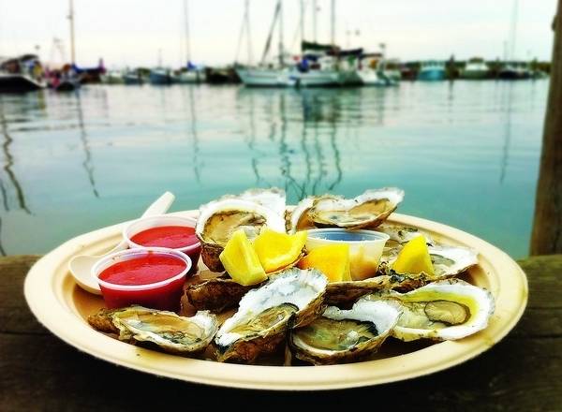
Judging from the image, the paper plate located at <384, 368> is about 9.4 in long.
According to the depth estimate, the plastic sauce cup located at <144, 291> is 16.3 in from the camera.
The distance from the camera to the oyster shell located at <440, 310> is 15.7 in.
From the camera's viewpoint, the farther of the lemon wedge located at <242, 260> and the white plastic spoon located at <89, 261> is the white plastic spoon.
